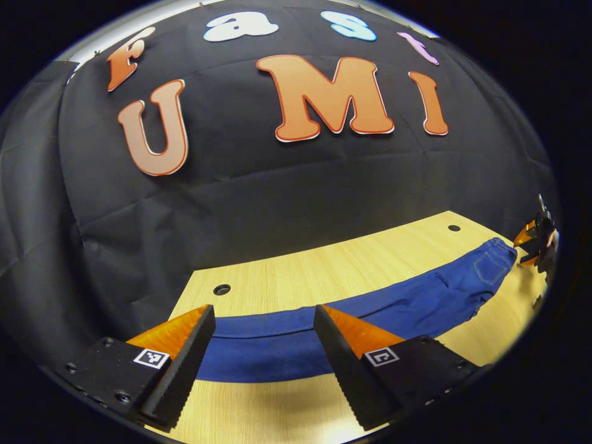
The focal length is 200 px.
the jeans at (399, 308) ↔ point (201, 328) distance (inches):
16
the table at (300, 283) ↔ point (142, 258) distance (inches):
22
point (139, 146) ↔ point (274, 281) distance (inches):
25
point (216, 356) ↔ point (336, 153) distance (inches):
26
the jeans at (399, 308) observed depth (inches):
14
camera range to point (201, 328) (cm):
10
